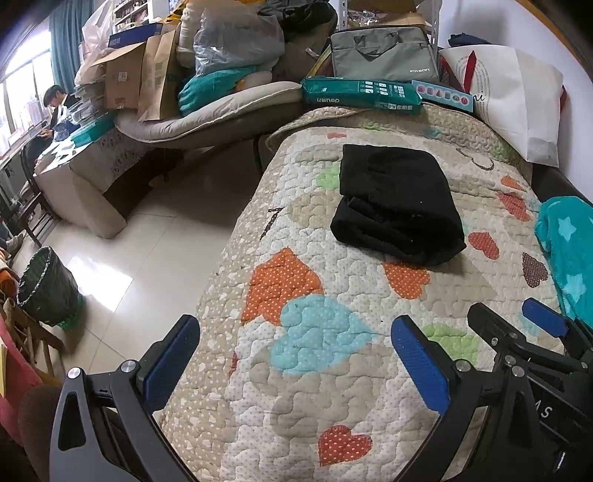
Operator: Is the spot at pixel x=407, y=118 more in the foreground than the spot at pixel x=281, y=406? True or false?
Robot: false
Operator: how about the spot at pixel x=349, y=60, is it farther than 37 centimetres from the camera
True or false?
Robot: true
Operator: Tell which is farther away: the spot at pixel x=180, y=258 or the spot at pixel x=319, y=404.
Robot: the spot at pixel x=180, y=258
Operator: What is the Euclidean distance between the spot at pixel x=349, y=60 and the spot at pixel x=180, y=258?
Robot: about 97.2 centimetres
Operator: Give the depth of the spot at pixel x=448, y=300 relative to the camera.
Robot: about 22.4 centimetres
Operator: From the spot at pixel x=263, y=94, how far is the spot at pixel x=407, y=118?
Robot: about 39.5 centimetres
